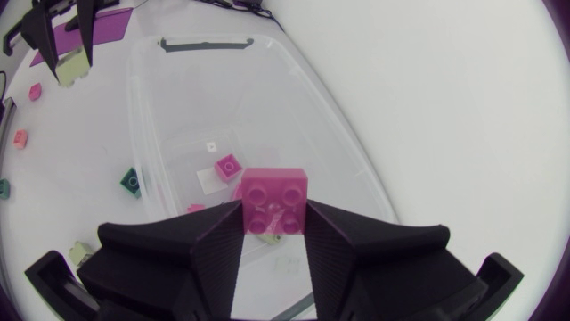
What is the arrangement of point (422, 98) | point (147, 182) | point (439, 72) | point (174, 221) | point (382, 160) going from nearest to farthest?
point (174, 221) < point (147, 182) < point (439, 72) < point (422, 98) < point (382, 160)

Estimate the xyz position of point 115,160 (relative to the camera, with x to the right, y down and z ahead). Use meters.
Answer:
(-0.252, 0.015, 0.242)

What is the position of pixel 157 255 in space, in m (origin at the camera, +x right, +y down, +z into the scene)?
(-0.026, 0.023, 0.034)

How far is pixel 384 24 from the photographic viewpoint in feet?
1.234

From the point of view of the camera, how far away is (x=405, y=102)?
39.0cm

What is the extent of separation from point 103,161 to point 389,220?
59.3 cm

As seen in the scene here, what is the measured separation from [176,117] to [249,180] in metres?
0.298

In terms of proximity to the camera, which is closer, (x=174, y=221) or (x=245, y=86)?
(x=174, y=221)

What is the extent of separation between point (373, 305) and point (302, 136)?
0.408 metres

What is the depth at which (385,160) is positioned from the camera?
1.524 ft

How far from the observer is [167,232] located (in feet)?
0.145

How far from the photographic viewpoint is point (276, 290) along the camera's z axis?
251 millimetres

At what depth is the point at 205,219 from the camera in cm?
6.0

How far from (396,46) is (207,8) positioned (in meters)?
0.646

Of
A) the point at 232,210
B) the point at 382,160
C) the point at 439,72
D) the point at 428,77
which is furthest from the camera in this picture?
the point at 382,160

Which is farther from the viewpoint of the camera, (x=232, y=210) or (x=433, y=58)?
(x=433, y=58)

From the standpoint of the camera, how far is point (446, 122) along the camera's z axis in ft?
1.024

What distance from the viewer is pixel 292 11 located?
2.065ft

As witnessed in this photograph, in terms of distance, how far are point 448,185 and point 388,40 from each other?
36.2 centimetres

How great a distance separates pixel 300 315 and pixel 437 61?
542 mm

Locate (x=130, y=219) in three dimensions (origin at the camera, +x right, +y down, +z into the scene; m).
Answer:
(-0.203, 0.096, 0.216)

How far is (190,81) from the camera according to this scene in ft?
0.839
